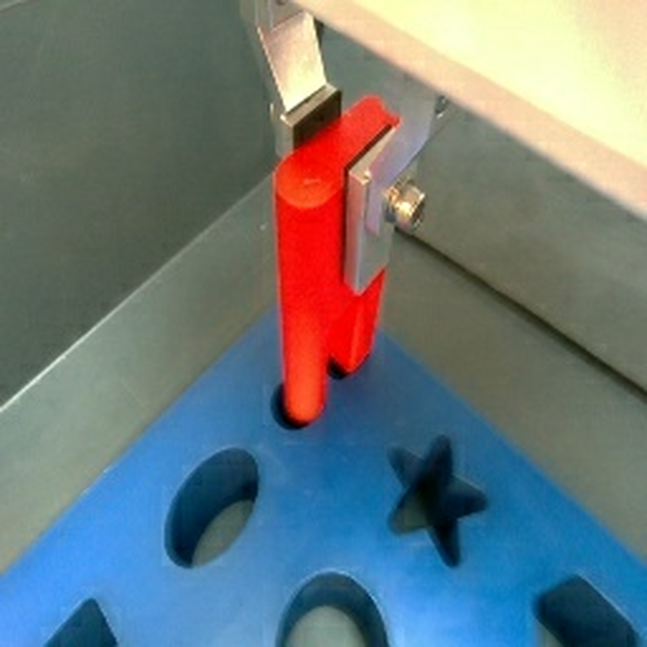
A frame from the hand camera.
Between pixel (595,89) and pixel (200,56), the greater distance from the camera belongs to pixel (200,56).
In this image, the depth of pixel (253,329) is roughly 8.7 inches.
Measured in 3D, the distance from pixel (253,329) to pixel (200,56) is 6.8 inches.
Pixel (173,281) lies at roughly 12.0 inches from the camera.
